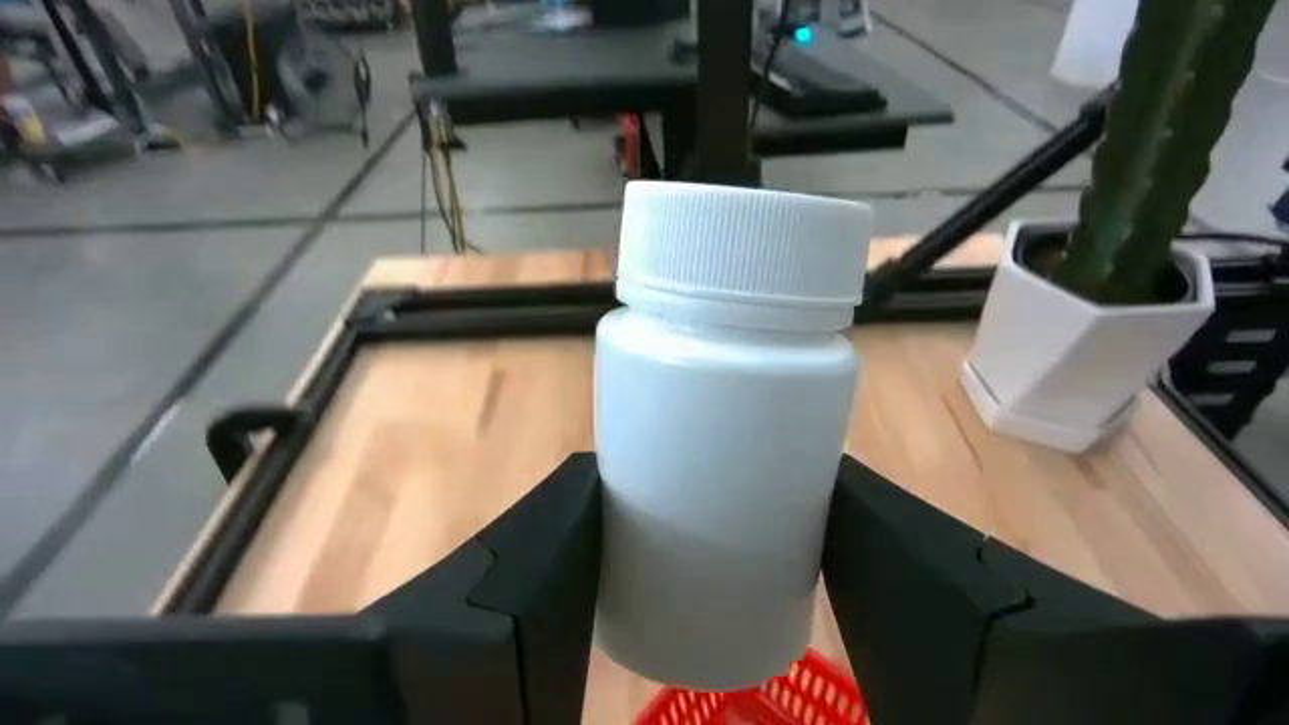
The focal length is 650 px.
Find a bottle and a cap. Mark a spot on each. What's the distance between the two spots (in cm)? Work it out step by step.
Bottle: at (728, 363), depth: about 7.8 cm
Cap: at (740, 254), depth: about 7.7 cm
Offset in the image plane: about 1.3 cm
Depth offset = 7.8 - 7.7 = 0.1 cm
Distance = sqrt(offset in the image plane^2 + depth offset^2) = sqrt(1.3^2 + 0.1^2) = 1.3 cm
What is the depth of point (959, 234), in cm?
59.3
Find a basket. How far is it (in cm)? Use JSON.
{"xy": [808, 695], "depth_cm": 34.1}
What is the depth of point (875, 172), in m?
3.032
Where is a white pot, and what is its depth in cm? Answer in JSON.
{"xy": [1068, 355], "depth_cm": 44.8}
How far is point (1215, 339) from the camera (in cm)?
65.1
